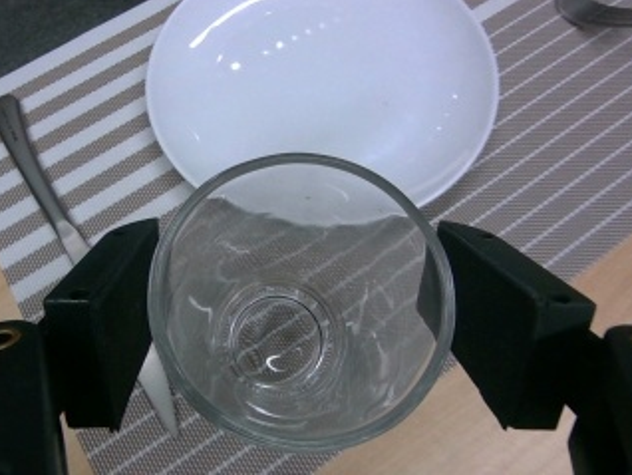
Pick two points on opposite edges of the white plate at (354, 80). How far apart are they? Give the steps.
True span ~ 19.5 cm
Edge pixels: (148, 101), (495, 101)
Apparent span = 495 - 148 = 347 px
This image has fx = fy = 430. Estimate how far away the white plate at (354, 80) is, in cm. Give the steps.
Depth = focal length * true span / apparent span = 430 * 19.5 / 347 = 24.2 cm
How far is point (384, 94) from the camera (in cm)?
25.4
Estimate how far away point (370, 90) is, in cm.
25.5
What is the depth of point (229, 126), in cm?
25.2
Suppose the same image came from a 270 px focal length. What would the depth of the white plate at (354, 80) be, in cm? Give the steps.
Depth = focal length * true span / apparent span = 270 * 19.5 / 347 = 15.2 cm
